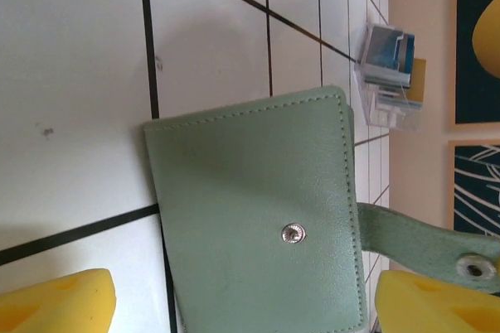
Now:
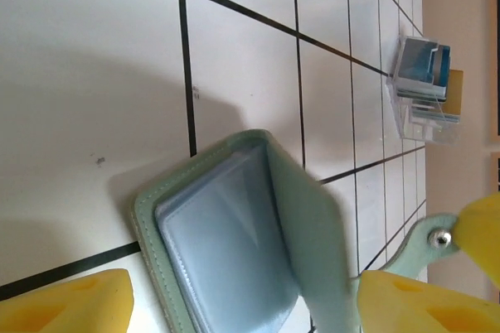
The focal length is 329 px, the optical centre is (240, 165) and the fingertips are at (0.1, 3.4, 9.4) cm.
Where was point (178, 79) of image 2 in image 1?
[139, 47]
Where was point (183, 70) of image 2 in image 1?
[144, 38]
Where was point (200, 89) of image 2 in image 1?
[163, 60]
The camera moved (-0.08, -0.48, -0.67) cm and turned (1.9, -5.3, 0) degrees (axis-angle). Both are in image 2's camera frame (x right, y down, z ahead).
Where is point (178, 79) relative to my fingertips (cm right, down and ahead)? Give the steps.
Same point in image 1: (139, 47)
Lens distortion: small
With the camera's turn undone = (139, 47) rotated by (-1.9, 5.3, 0) degrees = (172, 62)
Disparity in y = 62 - 79 = -17 px
Pixels from centre = 62 - 165 = -103 px
Depth = (focal length · move down - pixels from centre · move ahead) / disparity = (329 · (-0.48) - (-103) · (-0.67)) / (-17) = (-157.92 - 69.01) / (-17) = -226.93 / (-17) = 13.3 cm
Right of the camera = (x - centre x) · depth / focal length = (178 - 240) · 13.3 / 329 = -2.5 cm
Down from the camera = (y - centre y) · depth / focal length = (79 - 165) · 13.3 / 329 = -3.5 cm
From the fingertips = (right, down, depth) - fingertips = (-2.5, -3.5, 13.3) - (0.1, 3.4, 9.4) = (-2.6, -6.9, 3.9) cm
Would closing now pinch that exact spot? no
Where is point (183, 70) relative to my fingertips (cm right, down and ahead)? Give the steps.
Same point in image 1: (144, 38)
Lens distortion: small, but the parallax is too slight for a reliable depth
Estimated depth ≈ 13.3 cm
Right of the camera = (x - centre x) · depth / focal length = (183 - 240) · 13.3 / 329 = -2.3 cm
Down from the camera = (y - centre y) · depth / focal length = (70 - 165) · 13.3 / 329 = -3.8 cm
From the fingertips = (right, down, depth) - fingertips = (-2.3, -3.8, 13.3) - (0.1, 3.4, 9.4) = (-2.4, -7.2, 3.9) cm
Would closing now pinch that exact spot? no
